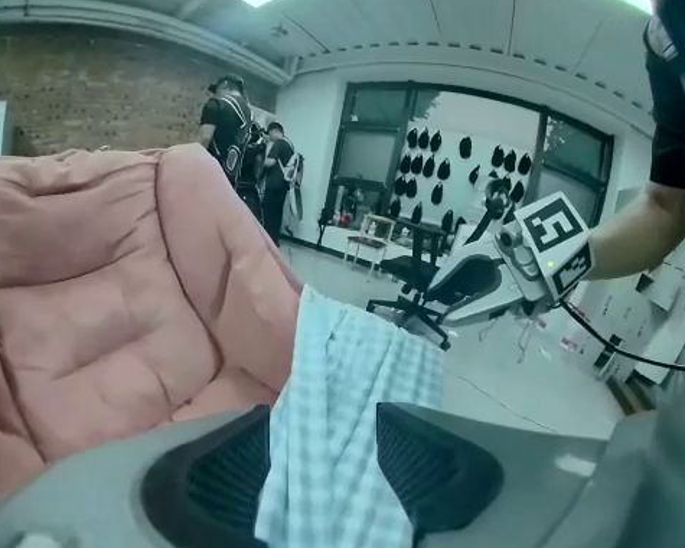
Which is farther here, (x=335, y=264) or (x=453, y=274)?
(x=335, y=264)

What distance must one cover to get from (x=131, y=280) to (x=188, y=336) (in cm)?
14.3

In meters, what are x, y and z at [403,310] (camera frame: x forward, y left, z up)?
(1.577, -0.449, -0.265)

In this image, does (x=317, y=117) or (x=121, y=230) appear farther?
(x=317, y=117)

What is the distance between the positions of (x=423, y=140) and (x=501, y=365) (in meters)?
2.545

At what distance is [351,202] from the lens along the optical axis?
302.5cm

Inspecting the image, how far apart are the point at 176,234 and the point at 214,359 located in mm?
252

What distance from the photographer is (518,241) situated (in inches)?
8.30

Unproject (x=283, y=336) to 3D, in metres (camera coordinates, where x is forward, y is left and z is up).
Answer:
(0.316, 0.090, -0.096)

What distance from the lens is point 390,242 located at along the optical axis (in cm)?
251.4

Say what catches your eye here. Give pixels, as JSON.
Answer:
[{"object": "fabric", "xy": [329, 411]}]

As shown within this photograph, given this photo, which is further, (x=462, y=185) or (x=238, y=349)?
(x=462, y=185)

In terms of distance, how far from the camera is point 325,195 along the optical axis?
10.021 ft

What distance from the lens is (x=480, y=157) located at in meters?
2.218

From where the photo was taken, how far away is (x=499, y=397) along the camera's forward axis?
1015mm

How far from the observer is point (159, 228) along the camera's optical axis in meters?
0.346

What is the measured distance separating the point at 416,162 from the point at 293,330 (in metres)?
2.852

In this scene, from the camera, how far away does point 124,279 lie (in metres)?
0.272
